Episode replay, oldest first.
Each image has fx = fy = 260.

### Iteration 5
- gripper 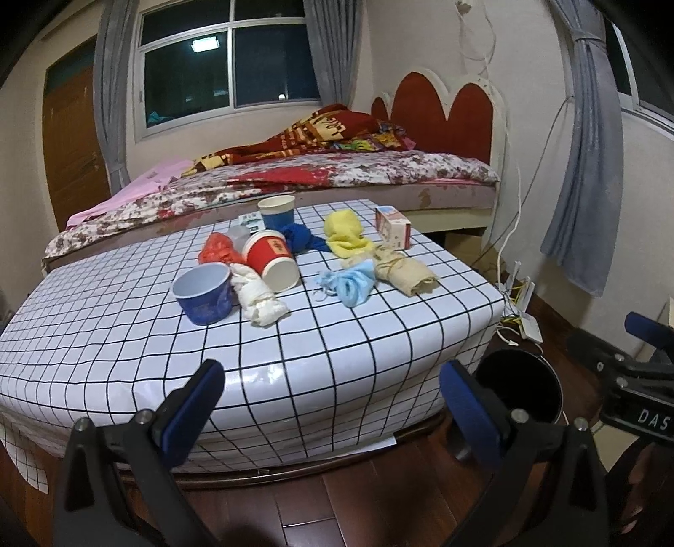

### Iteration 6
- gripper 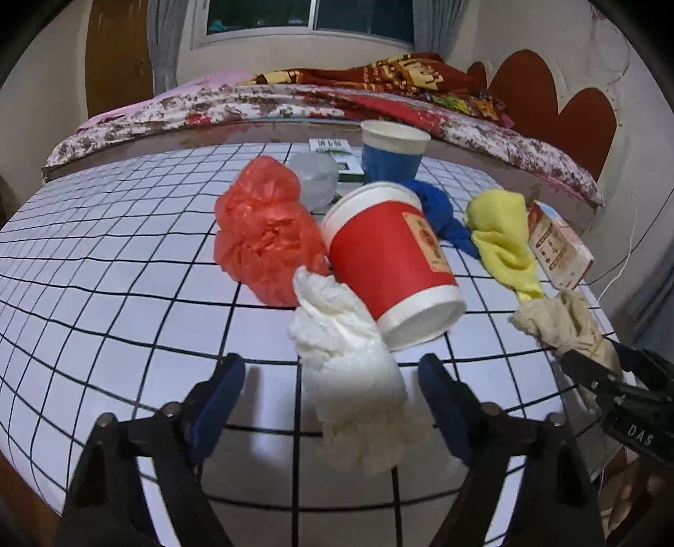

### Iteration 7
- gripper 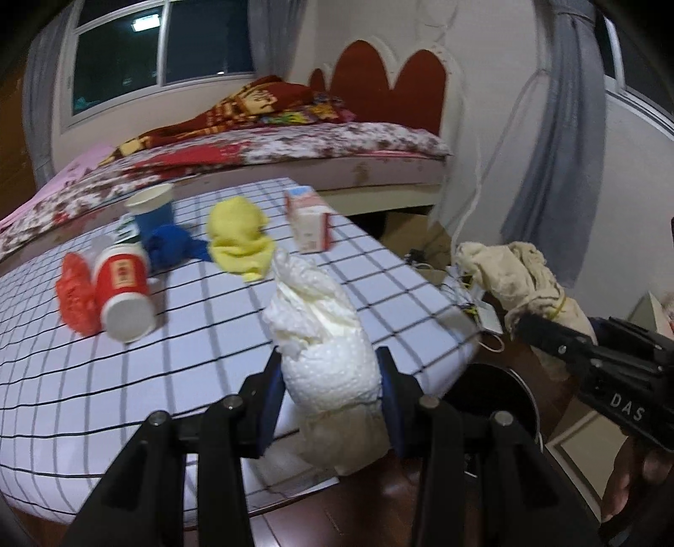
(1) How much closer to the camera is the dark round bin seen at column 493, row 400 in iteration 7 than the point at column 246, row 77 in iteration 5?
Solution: 1111 millimetres
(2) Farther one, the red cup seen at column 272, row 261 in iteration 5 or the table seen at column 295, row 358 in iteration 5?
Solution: the red cup
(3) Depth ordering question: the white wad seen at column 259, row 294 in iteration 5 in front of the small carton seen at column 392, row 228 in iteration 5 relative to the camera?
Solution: yes
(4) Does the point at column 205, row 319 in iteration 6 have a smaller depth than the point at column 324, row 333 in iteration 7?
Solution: no
